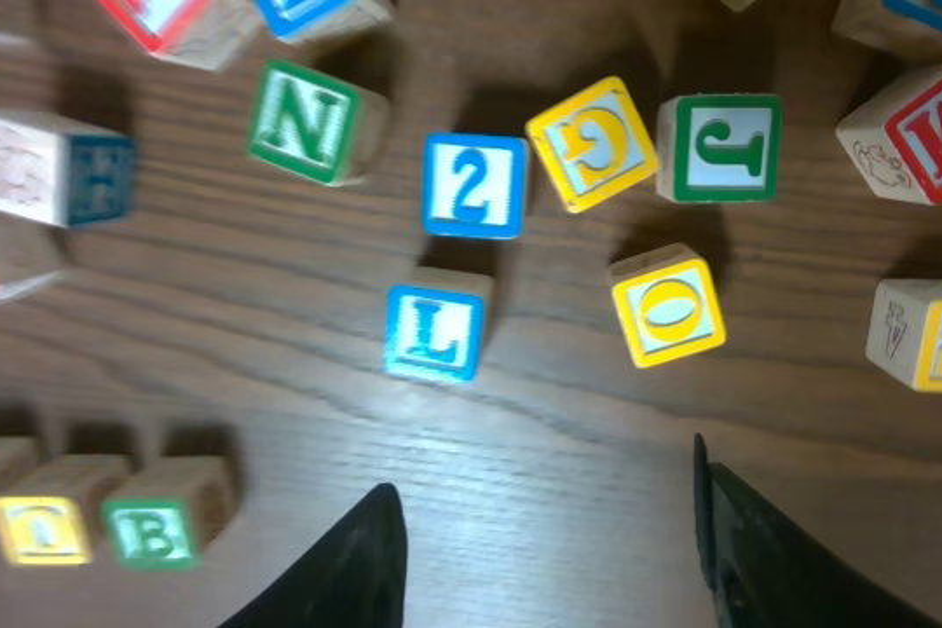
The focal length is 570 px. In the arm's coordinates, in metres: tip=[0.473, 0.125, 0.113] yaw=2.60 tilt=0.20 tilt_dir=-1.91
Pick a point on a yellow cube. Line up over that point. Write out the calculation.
Yellow cube: pixel (665, 295)
Where the gripper would land: (548, 333)
Gap right in the picture: about 0.037 m
Gap up in the picture: about 0.021 m
Picture right, in the arm's axes = (cos(yaw), sin(yaw)) = (cos(2.60), sin(2.60)) = (-0.857, 0.516)
Picture up, in the arm's axes = (-sin(yaw), cos(yaw)) = (-0.516, -0.857)
Move = gap right * picture right + gap up * picture up = 0.037 * (-0.857, 0.516) + 0.021 * (-0.516, -0.857) = (-0.043, 0.001) m
Target = tip + move = (0.473, 0.125) + (-0.043, 0.001) = (0.430, 0.126) m
Length of the move = sqrt((-0.043)^2 + 0.001^2) = 0.043 m
Lined up before moving (within 0.02 m)? 0.043 >= 0.02, so no
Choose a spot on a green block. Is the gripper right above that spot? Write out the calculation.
Green block: pixel (719, 129)
Where the gripper would land: (548, 333)
Gap right in the picture: about 0.048 m
Gap up in the picture: about 0.070 m
Picture right, in the arm's axes = (cos(yaw), sin(yaw)) = (cos(2.60), sin(2.60)) = (-0.857, 0.516)
Picture up, in the arm's axes = (-sin(yaw), cos(yaw)) = (-0.516, -0.857)
Move = gap right * picture right + gap up * picture up = 0.048 * (-0.857, 0.516) + 0.070 * (-0.516, -0.857) = (-0.077, -0.035) m
Target = tip + move = (0.473, 0.125) + (-0.077, -0.035) = (0.396, 0.090) m
Length of the move = sqrt((-0.077)^2 + (-0.035)^2) = 0.085 m
Lined up (within 0.02 m)? 0.085 >= 0.02, so no
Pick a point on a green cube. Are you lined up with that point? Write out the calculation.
Green cube: pixel (320, 119)
Where the gripper would land: (548, 333)
Gap right in the picture: about -0.067 m
Gap up in the picture: about 0.072 m
Picture right, in the arm's axes = (cos(yaw), sin(yaw)) = (cos(2.60), sin(2.60)) = (-0.857, 0.516)
Picture up, in the arm's axes = (-sin(yaw), cos(yaw)) = (-0.516, -0.857)
Move = gap right * picture right + gap up * picture up = -0.067 * (-0.857, 0.516) + 0.072 * (-0.516, -0.857) = (0.020, -0.096) m
Target = tip + move = (0.473, 0.125) + (0.020, -0.096) = (0.493, 0.029) m
Length of the move = sqrt(0.020^2 + (-0.096)^2) = 0.098 m
Lined up (within 0.02 m)? 0.098 >= 0.02, so no
